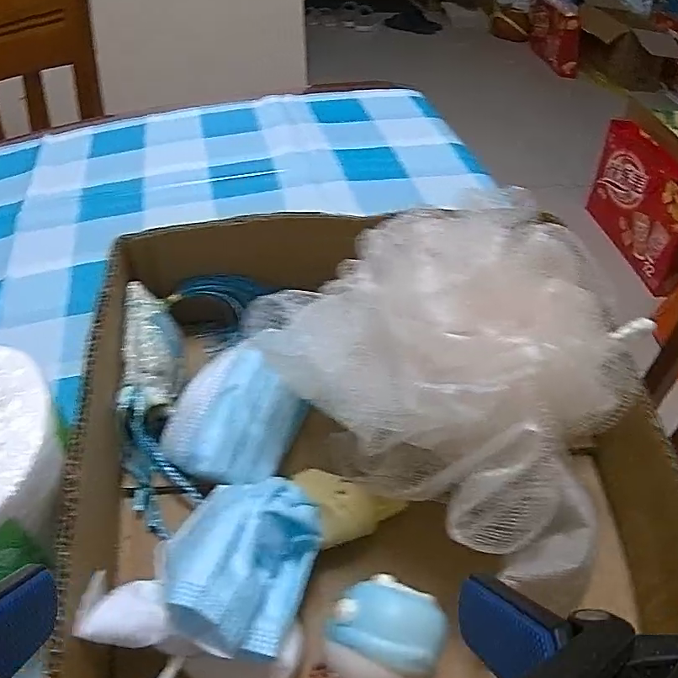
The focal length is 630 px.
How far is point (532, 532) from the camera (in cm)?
21.9
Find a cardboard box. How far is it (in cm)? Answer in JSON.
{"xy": [648, 203], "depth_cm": 137.0}
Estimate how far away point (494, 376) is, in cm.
20.9
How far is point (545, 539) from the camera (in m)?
0.221
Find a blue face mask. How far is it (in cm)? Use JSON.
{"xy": [237, 564], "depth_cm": 21.9}
